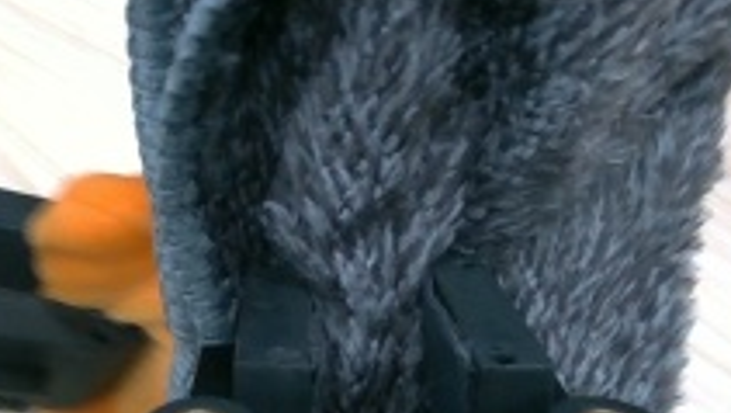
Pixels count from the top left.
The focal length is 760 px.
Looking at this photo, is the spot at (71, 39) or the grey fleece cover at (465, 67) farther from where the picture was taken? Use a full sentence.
When the spot at (71, 39) and the grey fleece cover at (465, 67) are compared by camera distance, the farther is the spot at (71, 39).
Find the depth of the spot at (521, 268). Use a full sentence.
The camera depth at the spot at (521, 268) is 0.108 m.
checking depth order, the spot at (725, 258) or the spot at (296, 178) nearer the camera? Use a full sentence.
Of the spot at (296, 178) and the spot at (725, 258), the one nearer the lens is the spot at (296, 178).
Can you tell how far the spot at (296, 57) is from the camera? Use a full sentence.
The z-distance from the camera to the spot at (296, 57) is 0.089 m.
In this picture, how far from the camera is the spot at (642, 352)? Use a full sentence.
The photo places the spot at (642, 352) at a depth of 0.119 m.
